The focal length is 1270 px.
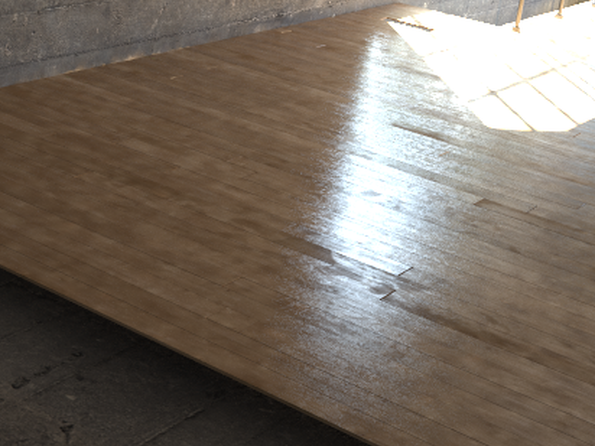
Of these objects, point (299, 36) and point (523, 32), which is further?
point (523, 32)

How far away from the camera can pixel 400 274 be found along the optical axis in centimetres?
309

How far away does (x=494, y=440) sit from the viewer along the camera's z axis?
245 centimetres

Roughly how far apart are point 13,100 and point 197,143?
61 centimetres

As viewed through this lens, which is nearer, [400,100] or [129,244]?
[129,244]

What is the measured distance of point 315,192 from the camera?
352cm

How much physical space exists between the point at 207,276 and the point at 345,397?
53 centimetres

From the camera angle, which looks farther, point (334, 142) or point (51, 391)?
point (334, 142)

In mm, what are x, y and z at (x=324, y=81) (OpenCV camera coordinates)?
(99, -508, 4639)

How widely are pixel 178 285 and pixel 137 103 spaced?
1.34 metres

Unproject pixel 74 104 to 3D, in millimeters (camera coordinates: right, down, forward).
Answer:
(-689, -359, 3922)

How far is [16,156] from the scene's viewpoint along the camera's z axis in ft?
11.2

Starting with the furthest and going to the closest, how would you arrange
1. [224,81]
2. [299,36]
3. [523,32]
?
[523,32], [299,36], [224,81]

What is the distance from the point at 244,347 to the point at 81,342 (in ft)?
1.13

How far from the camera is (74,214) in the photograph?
10.2 feet

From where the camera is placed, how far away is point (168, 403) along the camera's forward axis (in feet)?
8.28

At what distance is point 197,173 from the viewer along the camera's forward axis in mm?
3512

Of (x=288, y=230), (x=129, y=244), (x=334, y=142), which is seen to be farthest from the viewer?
(x=334, y=142)

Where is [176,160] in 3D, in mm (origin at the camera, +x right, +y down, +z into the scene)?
(-335, -170, 3584)

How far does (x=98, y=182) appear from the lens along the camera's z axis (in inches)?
131

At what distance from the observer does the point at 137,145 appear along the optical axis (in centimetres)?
366

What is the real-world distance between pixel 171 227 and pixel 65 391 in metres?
0.72

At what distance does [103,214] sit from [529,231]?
1.14 meters
